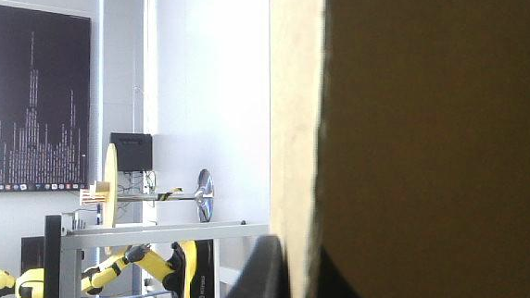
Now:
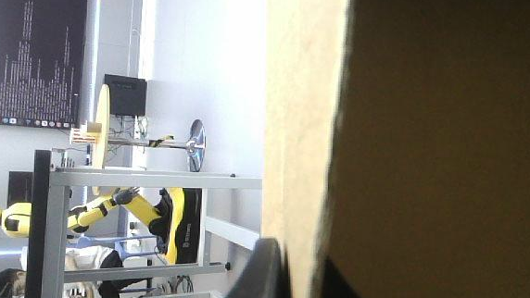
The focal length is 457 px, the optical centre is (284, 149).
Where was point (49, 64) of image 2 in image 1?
[56, 128]
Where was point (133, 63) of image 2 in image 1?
[138, 119]
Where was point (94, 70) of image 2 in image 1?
[100, 130]
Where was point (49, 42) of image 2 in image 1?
[55, 106]
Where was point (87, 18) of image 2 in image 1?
[91, 81]
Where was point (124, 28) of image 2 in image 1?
[127, 86]
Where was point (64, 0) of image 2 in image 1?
[68, 65]
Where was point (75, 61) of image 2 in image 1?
[81, 123]
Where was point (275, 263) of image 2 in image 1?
on the gripper
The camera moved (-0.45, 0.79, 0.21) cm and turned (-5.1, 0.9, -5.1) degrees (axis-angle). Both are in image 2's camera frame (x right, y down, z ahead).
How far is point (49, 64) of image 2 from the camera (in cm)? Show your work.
Match in image 1: (56, 128)
Lens distortion: small
Corrected for the turn = (56, 128) rotated by (5.1, -0.9, 5.1) degrees = (49, 66)
Shift in y = 66 - 64 = 2 px, too small to triangulate
Depth by eye: about 363.7 cm
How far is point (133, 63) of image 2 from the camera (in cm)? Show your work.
Match in image 1: (138, 119)
Lens distortion: small
Corrected for the turn = (138, 119) rotated by (5.1, -0.9, 5.1) degrees = (134, 64)
Shift in x = 134 - 133 = 1 px, too small to triangulate
Depth by eye: about 390.8 cm
